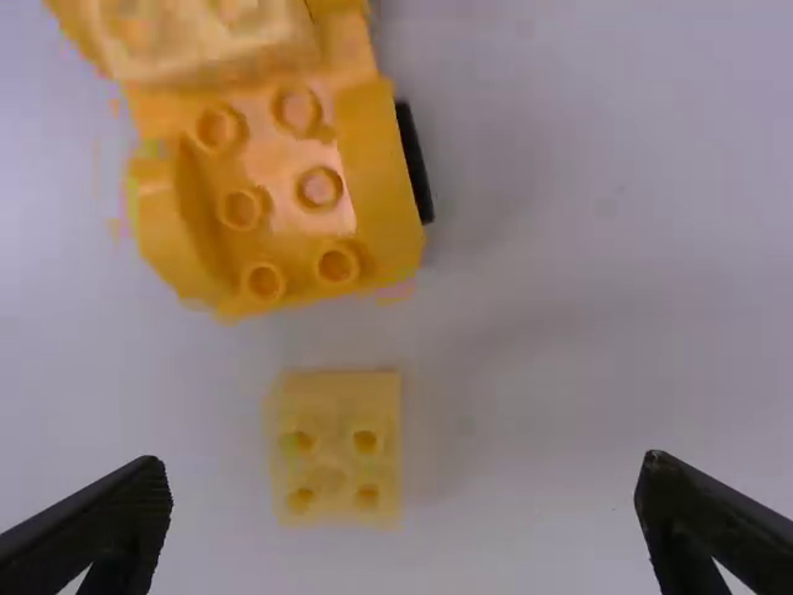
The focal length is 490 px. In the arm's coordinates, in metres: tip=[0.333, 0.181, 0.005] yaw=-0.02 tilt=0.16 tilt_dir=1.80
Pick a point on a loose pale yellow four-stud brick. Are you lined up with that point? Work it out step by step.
Loose pale yellow four-stud brick: at (336, 448)
Where the gripper would land: (406, 409)
Gap right in the image ≈ -0.018 m
Gap up in the image ≈ -0.009 m
Image right, in the arm's axes = (cos(yaw), sin(yaw)) = (cos(-0.02), sin(-0.02)) = (1.000, -0.020)
Image up, in the arm's axes = (-sin(yaw), cos(yaw)) = (0.020, 1.000)
Move = gap right · image right + gap up · image up = -0.018 · (1.000, -0.020) + (-0.009) · (0.020, 1.000) = (-0.018, -0.009) m
New position = tip + move = (0.333, 0.181) + (-0.018, -0.009) = (0.315, 0.172) m
Length of the move = √((-0.018)² + (-0.009)²) = 0.02012 m
Lined up (within 0.02 m)? 0.02012 ≥ 0.02, so no
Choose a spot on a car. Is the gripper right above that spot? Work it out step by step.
Car: at (279, 211)
Where the gripper would land: (406, 409)
Gap right in the image ≈ -0.026 m
Gap up in the image ≈ 0.049 m
Image right, in the arm's axes = (cos(yaw), sin(yaw)) = (cos(-0.02), sin(-0.02)) = (1.000, -0.020)
Image up, in the arm's axes = (-sin(yaw), cos(yaw)) = (0.020, 1.000)
Move = gap right · image right + gap up · image up = -0.026 · (1.000, -0.020) + 0.049 · (0.020, 1.000) = (-0.025, 0.050) m
New position = tip + move = (0.333, 0.181) + (-0.025, 0.050) = (0.308, 0.231) m
Length of the move = √((-0.025)² + 0.050²) = 0.056 m
Lined up (within 0.02 m)? 0.056 ≥ 0.02, so no
